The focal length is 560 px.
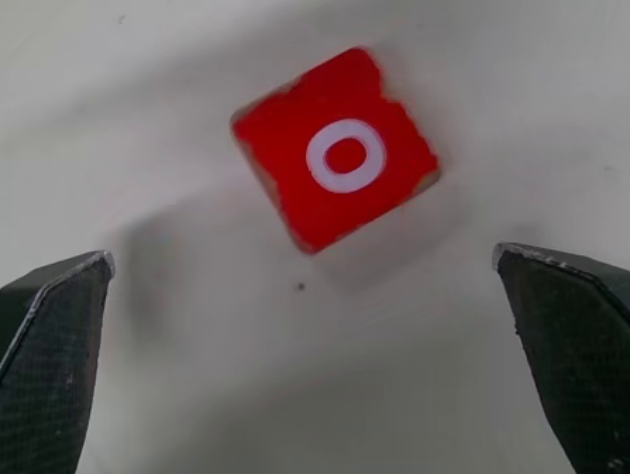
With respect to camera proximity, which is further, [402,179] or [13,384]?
[402,179]

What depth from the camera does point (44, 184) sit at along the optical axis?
117 mm

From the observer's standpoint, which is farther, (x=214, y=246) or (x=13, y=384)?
(x=214, y=246)

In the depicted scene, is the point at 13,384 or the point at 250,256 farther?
the point at 250,256

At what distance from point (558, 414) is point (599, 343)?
0.02m

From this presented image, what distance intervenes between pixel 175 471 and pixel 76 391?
1.46 inches

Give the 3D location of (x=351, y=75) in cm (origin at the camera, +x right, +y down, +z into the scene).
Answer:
(0.8, -3.5, 11.9)

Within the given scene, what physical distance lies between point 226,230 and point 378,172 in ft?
0.11

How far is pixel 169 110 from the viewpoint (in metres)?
0.12

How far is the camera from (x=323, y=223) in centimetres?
11.4

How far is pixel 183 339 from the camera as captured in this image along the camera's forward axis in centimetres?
11.3

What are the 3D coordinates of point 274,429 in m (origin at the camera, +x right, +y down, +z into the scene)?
(-0.008, 0.039, 0.112)

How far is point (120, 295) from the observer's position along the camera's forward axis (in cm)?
11.3

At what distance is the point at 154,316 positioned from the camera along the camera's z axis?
113mm

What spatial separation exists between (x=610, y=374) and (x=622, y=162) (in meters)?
0.07

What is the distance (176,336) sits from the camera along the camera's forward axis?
0.370ft

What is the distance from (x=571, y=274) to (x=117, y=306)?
0.275 feet

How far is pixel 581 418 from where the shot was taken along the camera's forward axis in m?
0.08

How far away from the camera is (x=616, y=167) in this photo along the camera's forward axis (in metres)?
0.12

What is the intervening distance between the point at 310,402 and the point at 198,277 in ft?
0.11

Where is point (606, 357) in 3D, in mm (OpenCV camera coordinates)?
(38, 16, 76)
